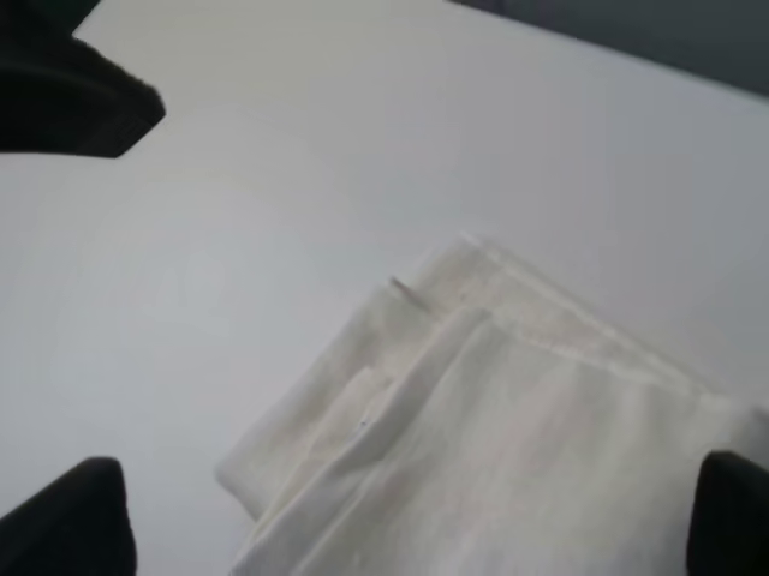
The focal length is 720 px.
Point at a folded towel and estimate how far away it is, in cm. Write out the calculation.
Position in the image: (517, 445)
Edges: (274, 406), (749, 406)
Size in pixels = 749 - 274 = 475 px
Physical size ≈ 22.8 cm
Depth = focal length * physical size / size in pixels = 720 * 22.8 / 475 = 34.6 cm
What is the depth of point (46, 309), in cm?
49.3
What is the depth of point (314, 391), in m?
0.377
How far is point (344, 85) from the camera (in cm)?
48.8
